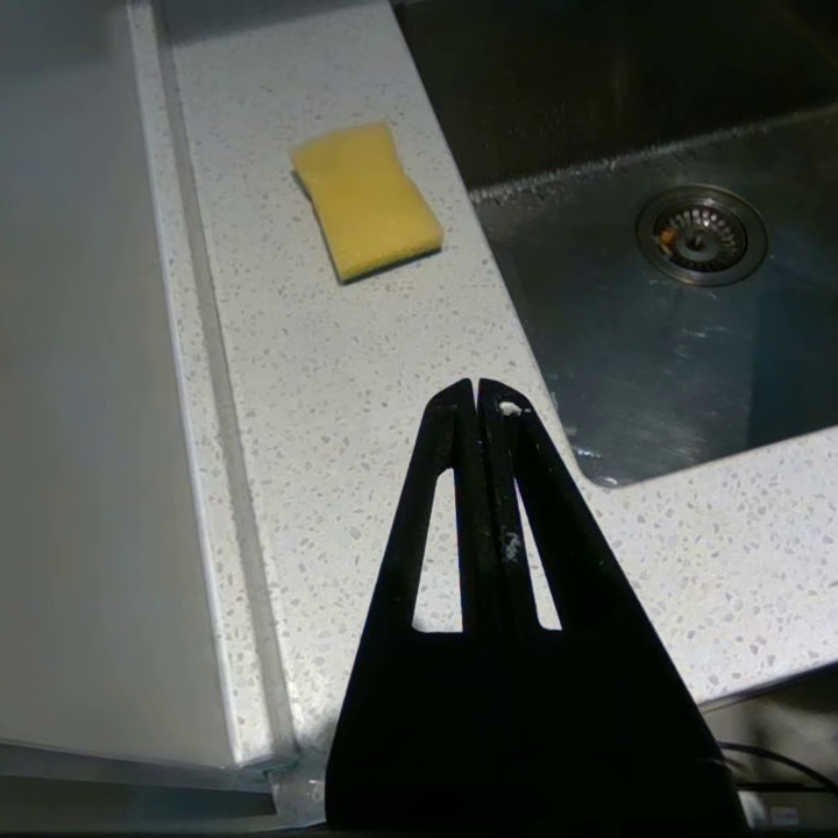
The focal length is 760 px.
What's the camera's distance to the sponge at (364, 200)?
41.9 cm.
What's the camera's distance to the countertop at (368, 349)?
39.8 cm.
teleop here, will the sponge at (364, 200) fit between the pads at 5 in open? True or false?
True.
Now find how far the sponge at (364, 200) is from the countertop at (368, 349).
8.8 cm.
